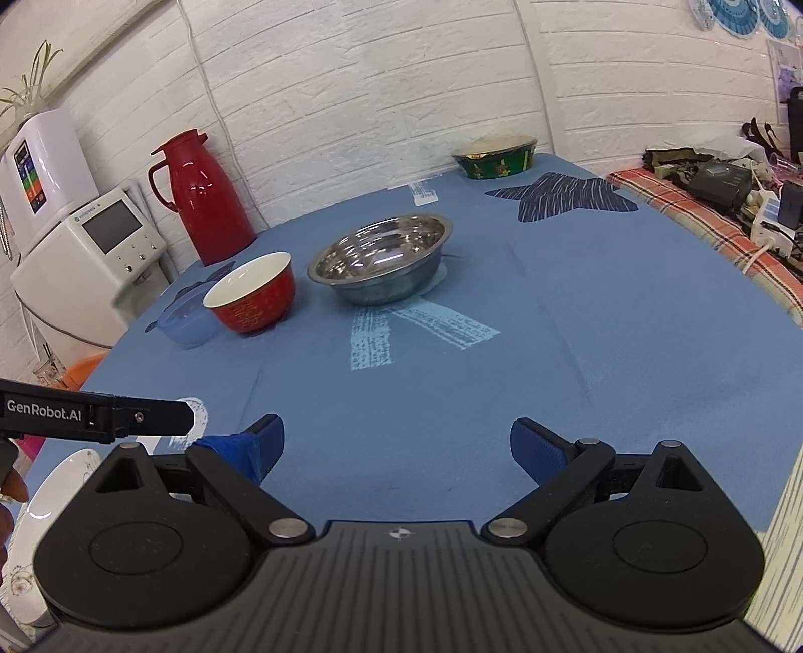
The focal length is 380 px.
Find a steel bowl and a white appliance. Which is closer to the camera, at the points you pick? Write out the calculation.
Steel bowl: at (380, 248), depth ≈ 39.7 cm
White appliance: at (93, 275), depth ≈ 60.8 cm
Comparison: 39.7 < 60.8
Closer: steel bowl
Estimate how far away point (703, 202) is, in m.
0.490
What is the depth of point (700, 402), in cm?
16.1
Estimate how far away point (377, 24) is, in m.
0.563
